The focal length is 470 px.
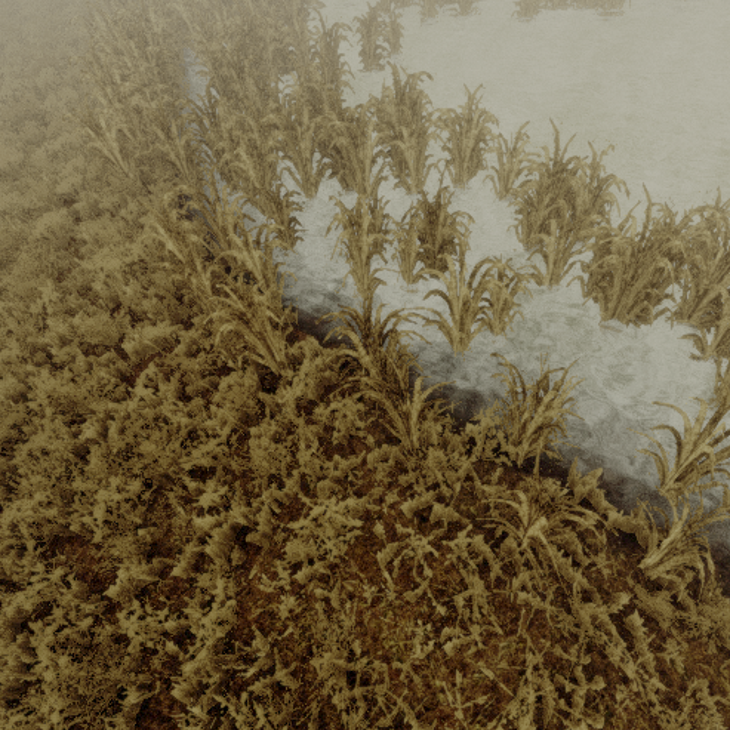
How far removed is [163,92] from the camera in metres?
9.29

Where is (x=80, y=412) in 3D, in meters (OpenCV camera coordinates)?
(-3.41, 0.54, 6.12)

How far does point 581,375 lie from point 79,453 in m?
6.22

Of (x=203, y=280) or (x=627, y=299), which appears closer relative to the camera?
(x=627, y=299)

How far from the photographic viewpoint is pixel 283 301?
709 cm

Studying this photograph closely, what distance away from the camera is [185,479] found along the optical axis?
5419 mm

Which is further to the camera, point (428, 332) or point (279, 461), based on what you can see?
point (428, 332)

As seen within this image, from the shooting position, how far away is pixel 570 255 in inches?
218

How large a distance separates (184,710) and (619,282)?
20.1 feet

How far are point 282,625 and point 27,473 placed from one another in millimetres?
3551

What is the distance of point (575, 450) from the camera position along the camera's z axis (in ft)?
16.9

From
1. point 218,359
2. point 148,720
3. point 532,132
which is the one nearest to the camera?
point 148,720

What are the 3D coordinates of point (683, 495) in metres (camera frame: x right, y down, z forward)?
(3.27, 1.32, 4.72)

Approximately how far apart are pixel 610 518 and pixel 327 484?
2835mm

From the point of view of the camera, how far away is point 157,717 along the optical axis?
4545 mm

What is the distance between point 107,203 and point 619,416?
8.89m

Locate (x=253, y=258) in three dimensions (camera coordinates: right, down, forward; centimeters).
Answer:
(-140, -139, 613)

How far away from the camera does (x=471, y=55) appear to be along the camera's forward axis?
11.7 meters

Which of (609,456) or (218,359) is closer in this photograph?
(609,456)

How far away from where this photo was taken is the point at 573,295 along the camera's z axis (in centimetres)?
666

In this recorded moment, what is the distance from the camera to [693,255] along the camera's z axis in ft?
15.3

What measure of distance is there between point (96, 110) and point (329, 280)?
17.9 ft

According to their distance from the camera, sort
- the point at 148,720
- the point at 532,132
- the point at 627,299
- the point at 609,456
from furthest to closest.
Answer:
the point at 532,132, the point at 627,299, the point at 609,456, the point at 148,720
